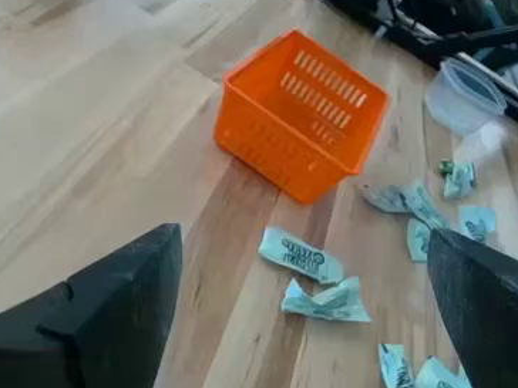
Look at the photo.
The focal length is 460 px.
**Does the TCP fall short of the small orange perforated plastic bin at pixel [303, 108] after 14cm along its heading?**
yes

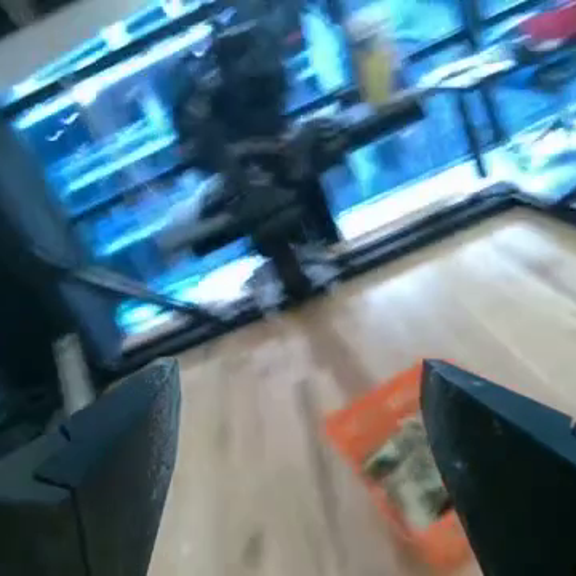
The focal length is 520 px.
**Does the TCP fall short of the orange perforated bin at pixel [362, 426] after 50cm along its heading?**
no

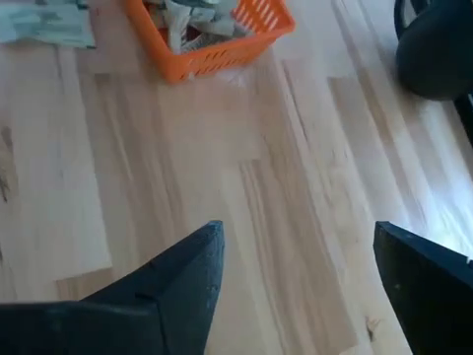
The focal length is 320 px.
**Does the TCP fall short of the basket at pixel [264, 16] after 31cm along its heading?**
no

